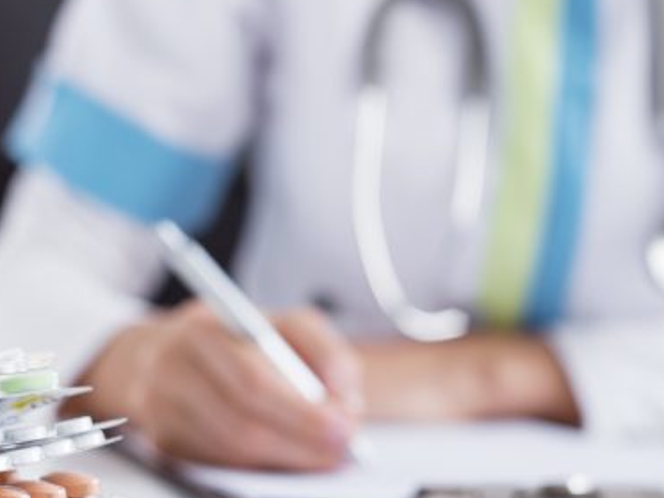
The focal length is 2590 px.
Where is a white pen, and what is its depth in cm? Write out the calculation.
Location: (235, 308)
Edges: (155, 223), (356, 454)
Size in the image = √((356 − 155)² + (454 − 223)²) = 306 px
Physical size ≈ 12.7 cm
Depth = focal length × physical size ÷ size in the image = 2590 × 12.7 ÷ 306 = 107.5 cm
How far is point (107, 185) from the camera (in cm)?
139.9
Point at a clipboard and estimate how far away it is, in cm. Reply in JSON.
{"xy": [490, 486], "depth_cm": 100.5}
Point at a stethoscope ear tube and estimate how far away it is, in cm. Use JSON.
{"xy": [376, 152], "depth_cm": 139.2}
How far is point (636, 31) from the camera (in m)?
1.389
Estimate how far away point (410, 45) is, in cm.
138.7
